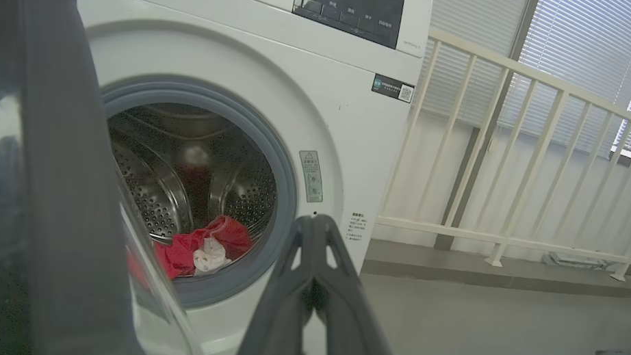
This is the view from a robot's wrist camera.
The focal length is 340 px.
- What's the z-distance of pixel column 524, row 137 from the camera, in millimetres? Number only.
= 1436
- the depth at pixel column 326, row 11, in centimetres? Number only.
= 42.4
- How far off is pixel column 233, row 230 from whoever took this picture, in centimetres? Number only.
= 55.7
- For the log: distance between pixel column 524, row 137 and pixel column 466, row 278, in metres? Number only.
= 0.650
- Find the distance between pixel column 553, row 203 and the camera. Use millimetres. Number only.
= 1555
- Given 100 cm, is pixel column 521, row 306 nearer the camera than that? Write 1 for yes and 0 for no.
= 0
